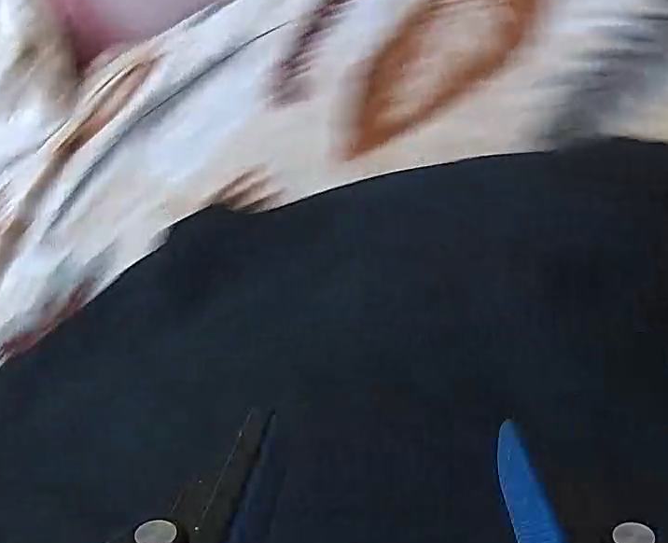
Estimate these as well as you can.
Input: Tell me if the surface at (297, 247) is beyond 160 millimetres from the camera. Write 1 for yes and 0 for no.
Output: 1
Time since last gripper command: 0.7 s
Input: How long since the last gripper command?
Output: 0.7 s
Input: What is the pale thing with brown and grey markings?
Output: Patterned fabric
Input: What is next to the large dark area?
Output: A light cloth with a brown and grey print is next to the large dark area.
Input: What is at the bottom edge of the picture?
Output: The two fingers of the gripper, partly blue, are at the bottom edge.
